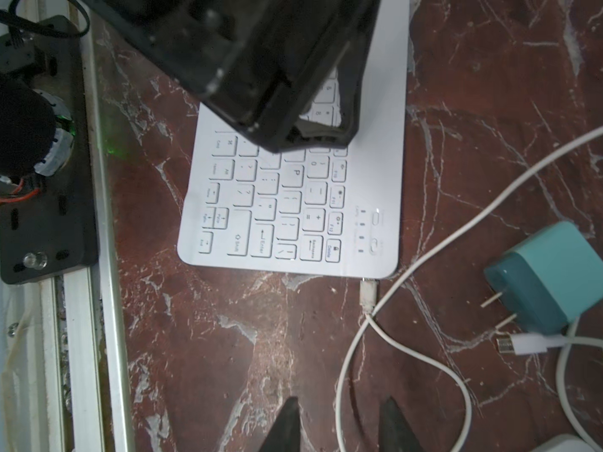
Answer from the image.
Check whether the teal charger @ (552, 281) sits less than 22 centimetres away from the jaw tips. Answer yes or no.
yes
